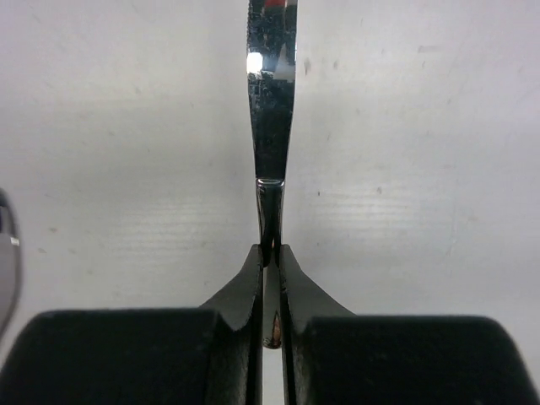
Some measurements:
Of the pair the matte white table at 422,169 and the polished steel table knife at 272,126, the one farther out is the matte white table.
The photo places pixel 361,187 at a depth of 19.0 cm.
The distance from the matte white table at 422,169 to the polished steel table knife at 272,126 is 11.6 cm.
